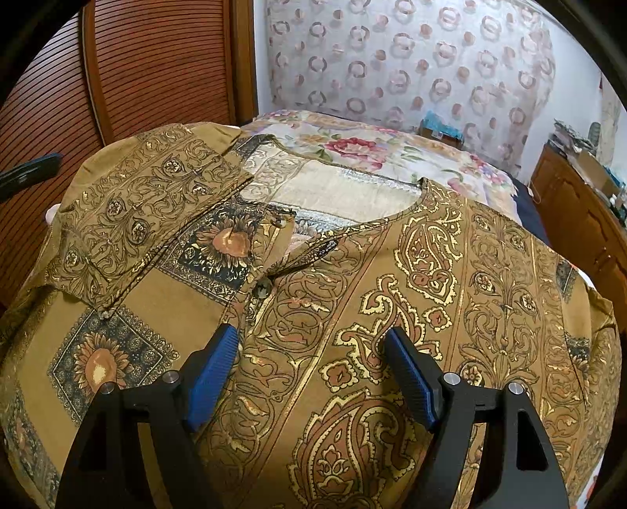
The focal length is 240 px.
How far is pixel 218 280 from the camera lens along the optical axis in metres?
0.13

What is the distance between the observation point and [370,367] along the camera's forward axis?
102 millimetres

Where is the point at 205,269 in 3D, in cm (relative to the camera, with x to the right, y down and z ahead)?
(-6.2, 0.3, 13.3)

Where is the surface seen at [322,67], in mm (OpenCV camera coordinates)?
(57, -1450, 1438)

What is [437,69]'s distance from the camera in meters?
1.14

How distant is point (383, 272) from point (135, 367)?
14.1 centimetres

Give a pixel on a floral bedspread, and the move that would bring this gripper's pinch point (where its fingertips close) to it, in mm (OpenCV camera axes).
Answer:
(353,149), offset (136, -441, 687)

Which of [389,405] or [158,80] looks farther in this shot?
[158,80]

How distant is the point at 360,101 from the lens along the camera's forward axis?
1.52 metres

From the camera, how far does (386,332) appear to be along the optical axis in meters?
0.11

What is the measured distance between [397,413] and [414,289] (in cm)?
6.6

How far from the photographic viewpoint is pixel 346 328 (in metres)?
0.11

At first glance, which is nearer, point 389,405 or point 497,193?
point 389,405

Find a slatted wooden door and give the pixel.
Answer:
(137, 71)

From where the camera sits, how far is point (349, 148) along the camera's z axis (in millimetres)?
821

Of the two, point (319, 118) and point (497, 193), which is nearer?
point (497, 193)

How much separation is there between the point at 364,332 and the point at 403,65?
1.86 metres

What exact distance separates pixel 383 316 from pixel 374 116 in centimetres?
185.9

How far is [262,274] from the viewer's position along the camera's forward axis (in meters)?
0.14
